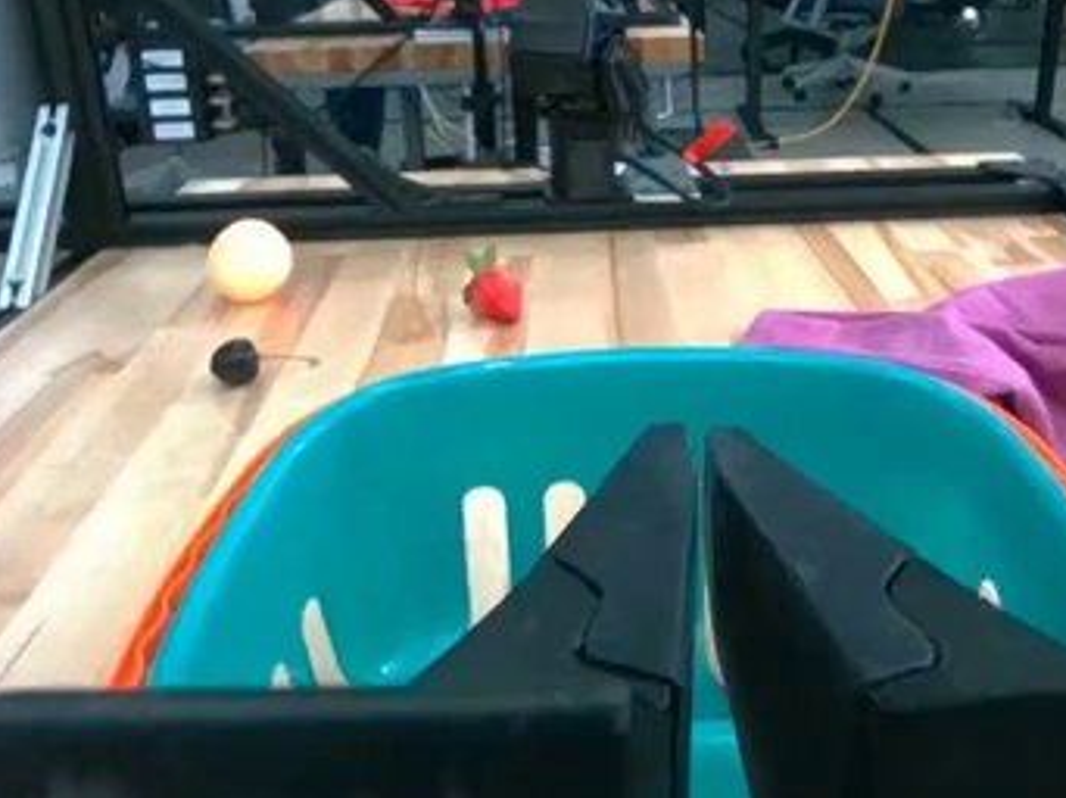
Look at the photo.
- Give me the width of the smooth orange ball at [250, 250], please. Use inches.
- 2 inches
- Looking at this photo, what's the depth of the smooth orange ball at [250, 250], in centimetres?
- 64 centimetres
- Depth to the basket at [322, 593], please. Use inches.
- 12 inches
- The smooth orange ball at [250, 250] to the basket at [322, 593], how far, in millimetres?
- 383 millimetres
